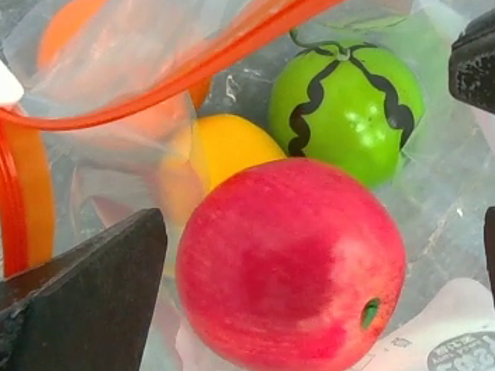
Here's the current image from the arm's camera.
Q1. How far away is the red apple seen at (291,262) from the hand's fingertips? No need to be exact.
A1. The fingertips are 3 cm from the red apple seen at (291,262).

